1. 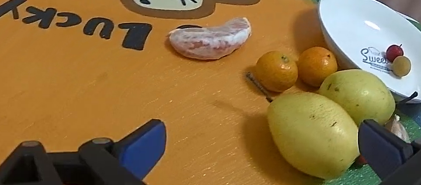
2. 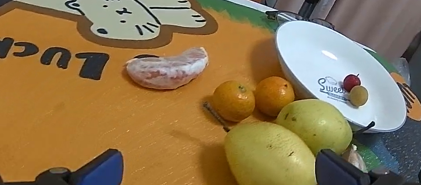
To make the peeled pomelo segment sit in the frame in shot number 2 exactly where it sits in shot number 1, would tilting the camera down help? yes
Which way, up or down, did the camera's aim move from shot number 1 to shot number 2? up
